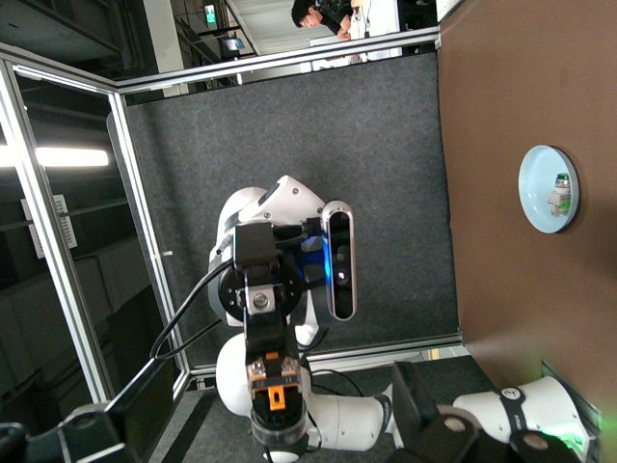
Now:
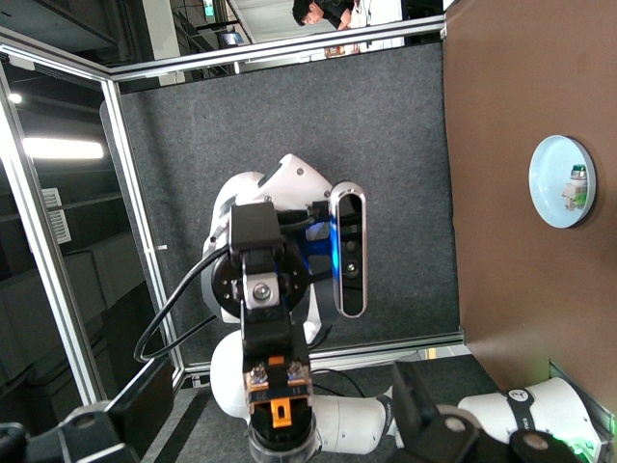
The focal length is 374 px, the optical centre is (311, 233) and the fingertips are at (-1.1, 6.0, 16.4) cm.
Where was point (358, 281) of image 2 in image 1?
[347, 288]
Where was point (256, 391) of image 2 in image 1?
[256, 380]
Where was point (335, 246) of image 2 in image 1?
[326, 257]
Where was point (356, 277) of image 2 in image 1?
[346, 284]
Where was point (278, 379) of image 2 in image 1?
[273, 370]
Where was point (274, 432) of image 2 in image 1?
[271, 414]
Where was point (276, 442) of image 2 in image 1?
[273, 423]
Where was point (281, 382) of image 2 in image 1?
[276, 373]
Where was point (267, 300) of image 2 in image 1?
[265, 307]
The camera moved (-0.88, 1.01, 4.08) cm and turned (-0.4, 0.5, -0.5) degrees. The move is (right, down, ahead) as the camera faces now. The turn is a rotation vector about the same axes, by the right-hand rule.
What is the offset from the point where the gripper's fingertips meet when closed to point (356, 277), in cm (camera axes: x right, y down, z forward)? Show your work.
Match in image 1: (346, 284)
Lens distortion: small
Corrected for the turn = (346, 284) rotated by (0.4, -0.5, 0.5) degrees = (342, 282)
Parallax in x = 342 − 356 = -14 px
Pixels from centre = 342 − 311 = 31 px
Depth = (focal length × move right − pixels from centre × move ahead) ÷ parallax = (374 × (-0.88) − 31 × 4.08) ÷ (-14) = (-329.12 − 126.48) ÷ (-14) = -455.6 ÷ (-14) = 32.5 cm
Right of the camera = (x − centre x) × depth ÷ focal length = (356 − 311) × 32.5 ÷ 374 = 3.9 cm
Down from the camera = (y − centre y) × depth ÷ focal length = (277 − 233) × 32.5 ÷ 374 = 3.8 cm
Offset = (right, down, depth) − fingertips = (3.9, 3.8, 32.5) − (-1.1, 6.0, 16.4) = (5.0, -2.2, 16.1) cm
Between the fingers? no
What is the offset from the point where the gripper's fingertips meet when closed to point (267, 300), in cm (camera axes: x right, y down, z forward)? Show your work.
Match in image 1: (265, 307)
Lens distortion: small
Corrected for the turn = (265, 307) rotated by (0.4, -0.5, 0.5) degrees = (261, 304)
Parallax in x = 261 − 267 = -6 px, too small to triangulate
Depth by eye ≈ 19.4 cm
Right of the camera = (x − centre x) × depth ÷ focal length = (267 − 311) × 19.4 ÷ 374 = -2.3 cm
Down from the camera = (y − centre y) × depth ÷ focal length = (300 − 233) × 19.4 ÷ 374 = 3.5 cm
Offset = (right, down, depth) − fingertips = (-2.3, 3.5, 19.4) − (-1.1, 6.0, 16.4) = (-1.2, -2.5, 3.0) cm
Between the fingers? no
